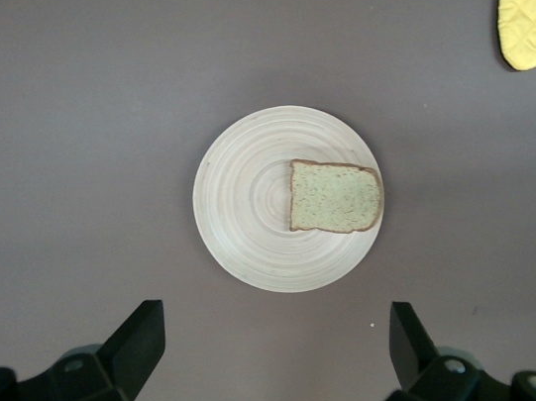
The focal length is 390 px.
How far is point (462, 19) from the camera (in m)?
0.61
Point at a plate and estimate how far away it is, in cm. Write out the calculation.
Pixel: (242, 197)
Edges: (278, 107), (296, 291)
Span in pixels = √((296 - 278)² + (291 - 107)²) = 185 px
Physical span ≈ 30.4 cm
Distance from the camera = focal length × physical span / span in pixels = 390 × 30.4 / 185 = 64.1 cm
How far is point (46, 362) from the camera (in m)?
0.67
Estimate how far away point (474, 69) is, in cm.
62.7
